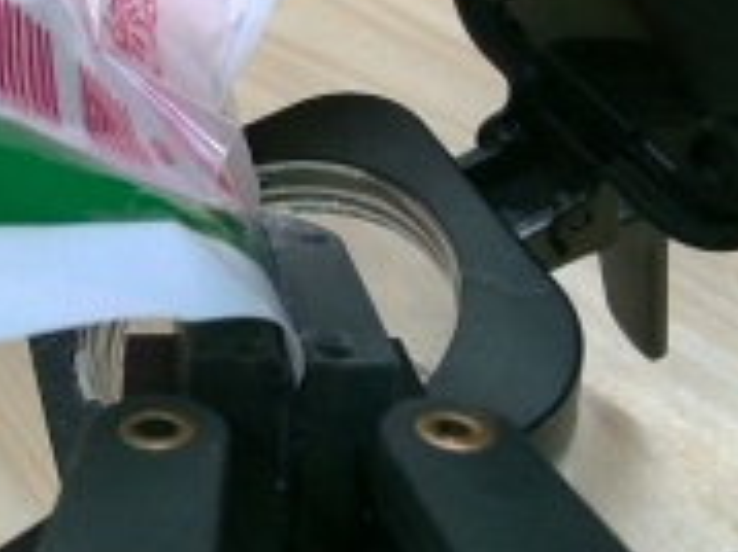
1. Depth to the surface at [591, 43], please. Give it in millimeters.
129 mm
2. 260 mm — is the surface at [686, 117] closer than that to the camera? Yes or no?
yes
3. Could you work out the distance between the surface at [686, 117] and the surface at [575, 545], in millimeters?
68 mm
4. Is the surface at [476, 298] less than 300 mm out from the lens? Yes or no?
yes
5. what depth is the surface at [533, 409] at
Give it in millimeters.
118 mm
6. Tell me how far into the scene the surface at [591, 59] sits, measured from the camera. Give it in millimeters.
130 mm
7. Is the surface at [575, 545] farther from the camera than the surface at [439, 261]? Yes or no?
no
